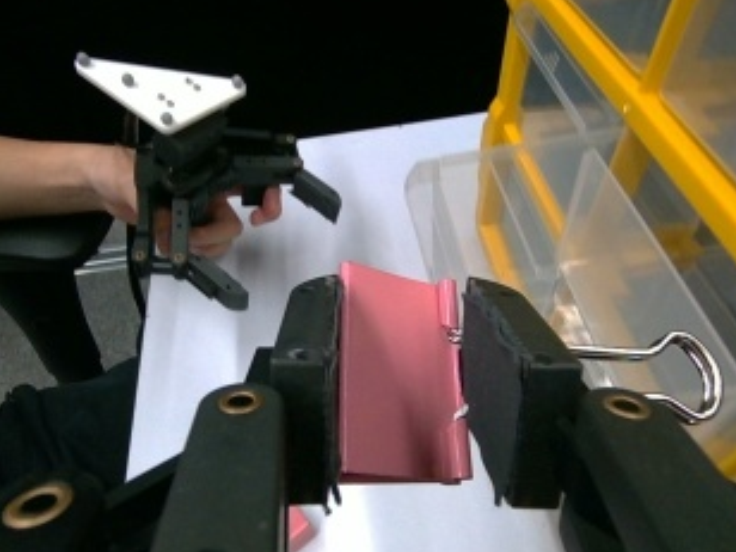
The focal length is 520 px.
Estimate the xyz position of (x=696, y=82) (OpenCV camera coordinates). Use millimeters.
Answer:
(116, -69, 187)

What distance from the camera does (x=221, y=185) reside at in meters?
0.355

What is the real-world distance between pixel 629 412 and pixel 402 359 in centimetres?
4.4

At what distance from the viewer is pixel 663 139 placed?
198 mm

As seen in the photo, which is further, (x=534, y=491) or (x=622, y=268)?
(x=622, y=268)

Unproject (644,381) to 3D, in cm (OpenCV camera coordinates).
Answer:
(11.9, 4.5, 22.6)

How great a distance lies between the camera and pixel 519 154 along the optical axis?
0.221m

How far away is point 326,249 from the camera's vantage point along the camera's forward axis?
1.508 feet

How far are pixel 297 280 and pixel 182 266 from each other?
0.137m

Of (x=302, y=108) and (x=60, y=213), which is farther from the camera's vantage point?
(x=302, y=108)

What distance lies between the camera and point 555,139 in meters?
0.220

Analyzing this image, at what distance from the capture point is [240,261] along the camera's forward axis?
0.457 metres

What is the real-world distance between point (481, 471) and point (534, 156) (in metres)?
0.204

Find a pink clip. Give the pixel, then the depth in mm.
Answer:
(400, 376), 99 mm

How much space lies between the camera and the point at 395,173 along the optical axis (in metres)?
0.519

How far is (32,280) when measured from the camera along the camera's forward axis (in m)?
0.491

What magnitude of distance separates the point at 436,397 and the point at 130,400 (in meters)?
0.426
